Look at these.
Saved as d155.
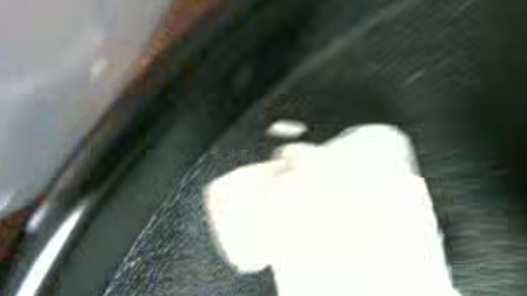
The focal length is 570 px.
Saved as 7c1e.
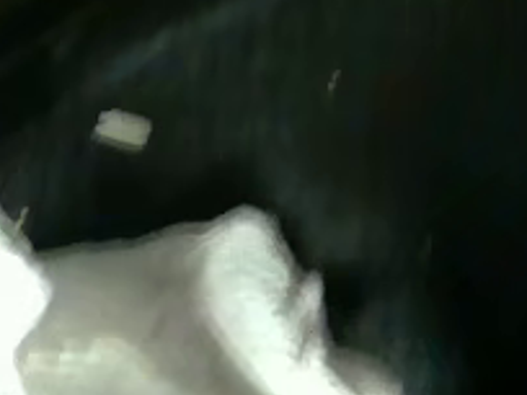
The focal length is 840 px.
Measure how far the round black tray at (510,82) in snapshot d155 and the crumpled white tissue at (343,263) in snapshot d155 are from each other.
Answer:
Straight line: 0.054 m.
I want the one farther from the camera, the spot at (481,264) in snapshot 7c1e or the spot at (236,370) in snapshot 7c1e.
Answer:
The spot at (481,264) in snapshot 7c1e is the more distant one.
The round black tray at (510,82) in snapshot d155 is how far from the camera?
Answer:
The camera is 0.118 m from the round black tray at (510,82) in snapshot d155.
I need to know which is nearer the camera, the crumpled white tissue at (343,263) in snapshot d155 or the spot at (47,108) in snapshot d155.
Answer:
The crumpled white tissue at (343,263) in snapshot d155 is nearer.
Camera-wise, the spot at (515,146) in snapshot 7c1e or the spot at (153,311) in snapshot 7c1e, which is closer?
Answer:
The spot at (153,311) in snapshot 7c1e is nearer.
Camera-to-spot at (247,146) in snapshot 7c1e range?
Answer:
Approximately 0.121 m.
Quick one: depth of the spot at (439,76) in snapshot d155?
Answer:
0.120 m or so.
